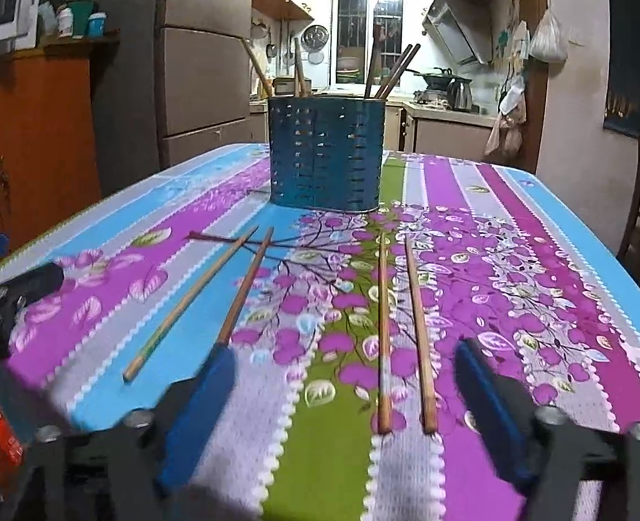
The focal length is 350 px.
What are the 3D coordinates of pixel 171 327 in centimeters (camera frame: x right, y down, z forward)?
(-11.1, 4.9, 23.8)

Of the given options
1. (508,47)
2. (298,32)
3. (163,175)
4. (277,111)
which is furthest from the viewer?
(298,32)

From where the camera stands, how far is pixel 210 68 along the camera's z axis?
1046 mm

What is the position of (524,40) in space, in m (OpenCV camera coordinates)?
(0.928, -1.028, 1.157)

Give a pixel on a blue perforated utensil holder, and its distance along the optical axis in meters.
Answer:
(325, 155), 0.403 meters

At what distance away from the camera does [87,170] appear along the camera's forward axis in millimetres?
904

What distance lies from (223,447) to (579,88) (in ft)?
5.93

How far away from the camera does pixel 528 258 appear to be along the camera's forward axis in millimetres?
328

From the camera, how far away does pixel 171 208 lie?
45.9cm

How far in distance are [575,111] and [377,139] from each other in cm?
146.7

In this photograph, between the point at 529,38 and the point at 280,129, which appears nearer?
the point at 280,129

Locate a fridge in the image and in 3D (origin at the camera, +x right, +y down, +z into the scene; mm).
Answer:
[197,28], at (-423, -763, 909)

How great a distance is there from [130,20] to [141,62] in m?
0.17

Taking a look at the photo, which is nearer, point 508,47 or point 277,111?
point 277,111

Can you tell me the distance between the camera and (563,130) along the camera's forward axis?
1231 millimetres

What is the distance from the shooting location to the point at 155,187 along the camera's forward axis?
1.822 feet

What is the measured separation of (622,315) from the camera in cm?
22.9

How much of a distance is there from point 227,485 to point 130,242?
31.7 centimetres

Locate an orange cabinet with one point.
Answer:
(4, 152)

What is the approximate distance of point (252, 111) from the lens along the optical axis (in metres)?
1.78
